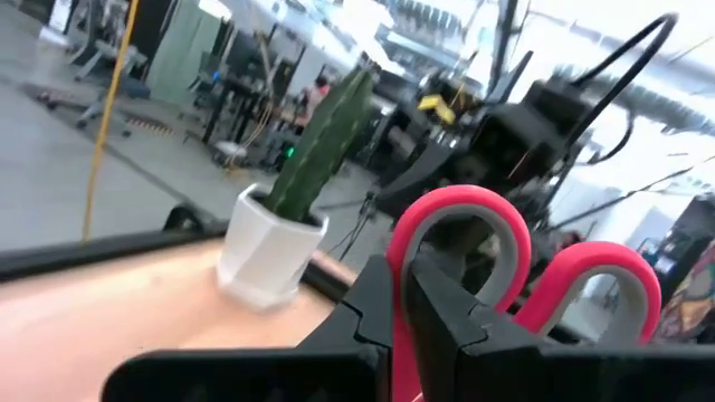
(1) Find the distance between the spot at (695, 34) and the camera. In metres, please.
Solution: 3.152 m
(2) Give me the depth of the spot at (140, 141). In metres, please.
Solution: 4.003 m
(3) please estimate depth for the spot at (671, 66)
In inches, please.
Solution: 135.2 in
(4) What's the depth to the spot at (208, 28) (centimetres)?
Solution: 536.0 cm
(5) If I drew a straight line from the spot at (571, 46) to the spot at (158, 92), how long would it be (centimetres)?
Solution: 538.9 cm
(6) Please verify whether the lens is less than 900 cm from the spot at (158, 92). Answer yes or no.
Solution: yes
